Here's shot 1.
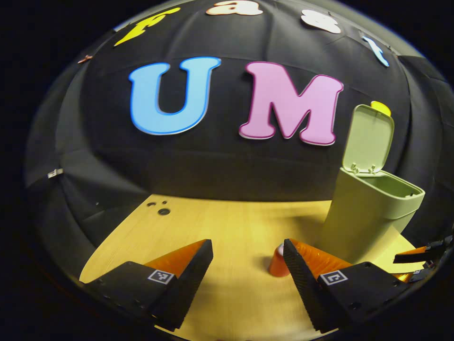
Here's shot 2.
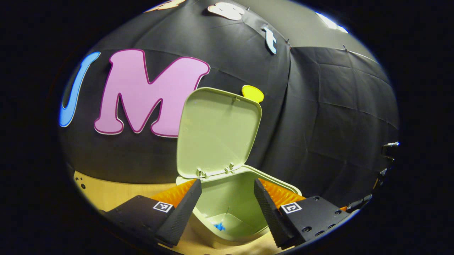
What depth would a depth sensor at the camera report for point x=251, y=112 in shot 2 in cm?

28.2cm from the camera.

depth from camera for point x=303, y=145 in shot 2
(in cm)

It's about 63.6cm away.

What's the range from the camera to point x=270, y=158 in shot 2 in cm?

About 79.6cm.

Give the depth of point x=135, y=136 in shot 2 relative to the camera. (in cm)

Estimated at 28.0cm.

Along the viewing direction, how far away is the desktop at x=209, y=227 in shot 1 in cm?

48.5cm, roughly.

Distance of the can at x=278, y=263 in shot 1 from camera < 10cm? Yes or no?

no

